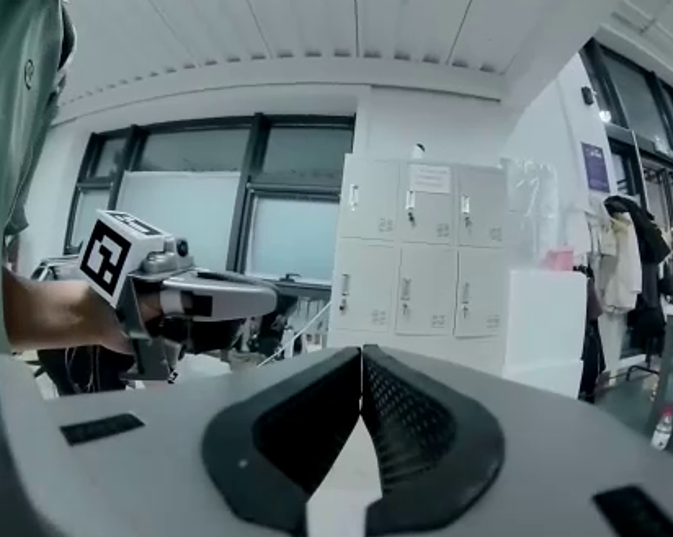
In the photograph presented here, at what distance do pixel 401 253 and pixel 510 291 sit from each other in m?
0.577

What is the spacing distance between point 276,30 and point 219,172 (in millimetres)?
1337

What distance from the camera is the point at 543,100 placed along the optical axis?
4.541 ft

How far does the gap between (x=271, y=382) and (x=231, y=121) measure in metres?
2.655

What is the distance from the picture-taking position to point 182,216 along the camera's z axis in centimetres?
218.7

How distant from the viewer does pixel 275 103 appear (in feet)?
5.950

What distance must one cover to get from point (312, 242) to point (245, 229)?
1.933 ft

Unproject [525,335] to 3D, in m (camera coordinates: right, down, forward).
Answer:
(0.906, 0.364, 1.015)

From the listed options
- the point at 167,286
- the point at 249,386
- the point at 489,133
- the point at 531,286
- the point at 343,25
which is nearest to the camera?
the point at 249,386

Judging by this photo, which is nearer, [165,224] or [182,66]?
[182,66]

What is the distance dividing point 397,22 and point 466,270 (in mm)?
1642

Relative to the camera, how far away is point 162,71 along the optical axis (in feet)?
5.372

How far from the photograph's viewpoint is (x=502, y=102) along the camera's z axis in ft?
4.661

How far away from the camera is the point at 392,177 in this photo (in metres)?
1.178

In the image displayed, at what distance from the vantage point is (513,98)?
1.322 meters

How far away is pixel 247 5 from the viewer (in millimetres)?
1026

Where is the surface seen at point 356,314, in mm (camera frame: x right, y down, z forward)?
(96, 222, 1194)

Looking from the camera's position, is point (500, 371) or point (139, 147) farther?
point (139, 147)

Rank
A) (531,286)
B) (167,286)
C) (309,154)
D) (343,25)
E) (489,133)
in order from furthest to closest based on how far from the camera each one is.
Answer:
(309,154) > (489,133) > (343,25) > (531,286) > (167,286)

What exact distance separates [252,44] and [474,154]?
1.924 m

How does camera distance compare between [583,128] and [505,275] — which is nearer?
[505,275]

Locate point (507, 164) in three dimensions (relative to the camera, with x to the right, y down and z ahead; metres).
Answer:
(0.999, -0.585, 1.150)

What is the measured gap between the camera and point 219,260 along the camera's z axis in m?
2.078
